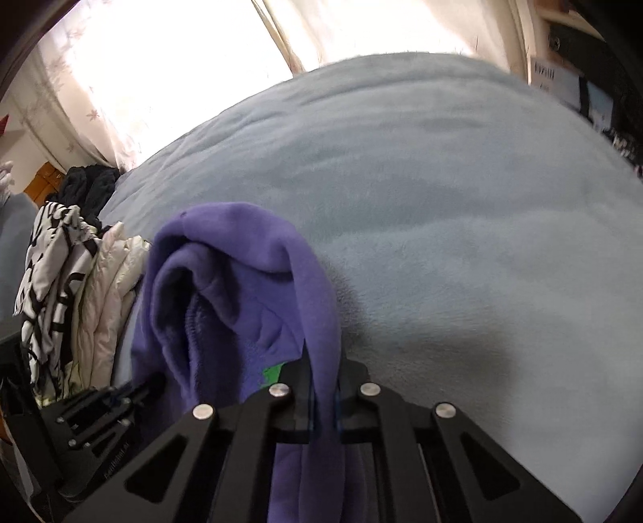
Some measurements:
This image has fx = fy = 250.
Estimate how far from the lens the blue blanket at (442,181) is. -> 18.6 cm
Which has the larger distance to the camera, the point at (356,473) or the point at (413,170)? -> The point at (413,170)
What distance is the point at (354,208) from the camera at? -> 20.0 cm
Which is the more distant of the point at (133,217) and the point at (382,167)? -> The point at (133,217)
